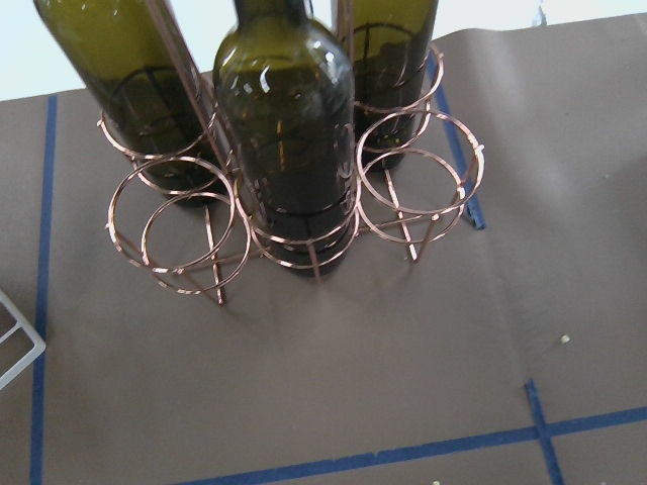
Judging by eye, the point at (306, 141) is 10 inches from the camera.
Of the point at (331, 212) and the point at (236, 380), the camera is closer to the point at (331, 212).
The scene depth at the point at (556, 362) is 15 inches.
The z-distance from the camera to the point at (632, 84) is 19 inches.
